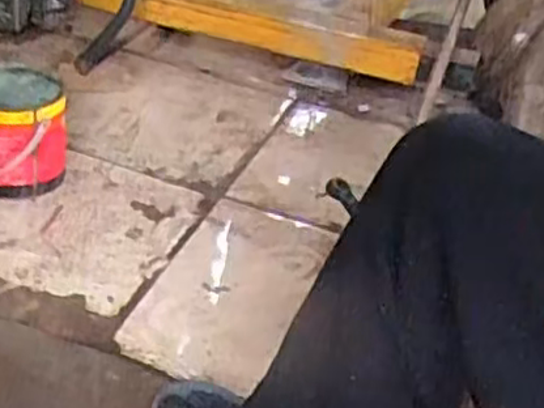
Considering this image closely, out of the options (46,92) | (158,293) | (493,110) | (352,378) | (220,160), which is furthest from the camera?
(493,110)

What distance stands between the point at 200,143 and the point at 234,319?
45.0 cm

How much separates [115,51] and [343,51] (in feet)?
1.652

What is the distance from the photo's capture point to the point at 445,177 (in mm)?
532

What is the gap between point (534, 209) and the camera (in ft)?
1.680

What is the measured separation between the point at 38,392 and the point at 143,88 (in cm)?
77.4

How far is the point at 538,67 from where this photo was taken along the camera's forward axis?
1485mm

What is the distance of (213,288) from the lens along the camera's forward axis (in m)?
1.169

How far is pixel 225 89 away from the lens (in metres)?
1.673

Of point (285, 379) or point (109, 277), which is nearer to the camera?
point (285, 379)

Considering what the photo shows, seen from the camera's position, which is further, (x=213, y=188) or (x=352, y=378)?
(x=213, y=188)

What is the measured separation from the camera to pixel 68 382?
95.4 centimetres

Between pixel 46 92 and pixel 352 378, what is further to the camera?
pixel 46 92

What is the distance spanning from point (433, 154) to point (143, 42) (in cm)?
132.0

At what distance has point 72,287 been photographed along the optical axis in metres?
1.126

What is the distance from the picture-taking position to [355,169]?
1504 millimetres

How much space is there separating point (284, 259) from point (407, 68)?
0.512 metres

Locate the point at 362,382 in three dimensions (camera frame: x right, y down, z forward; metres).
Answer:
(0.063, 0.124, 0.590)

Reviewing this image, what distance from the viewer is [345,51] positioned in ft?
5.161

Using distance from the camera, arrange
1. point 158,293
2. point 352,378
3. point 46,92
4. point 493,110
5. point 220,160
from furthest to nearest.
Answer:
1. point 493,110
2. point 220,160
3. point 46,92
4. point 158,293
5. point 352,378

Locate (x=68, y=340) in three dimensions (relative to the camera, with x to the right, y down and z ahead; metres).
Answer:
(-0.253, 0.171, 1.017)

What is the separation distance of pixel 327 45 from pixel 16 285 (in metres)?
0.771

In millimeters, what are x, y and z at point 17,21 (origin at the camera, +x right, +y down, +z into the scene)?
(-532, -384, 1708)
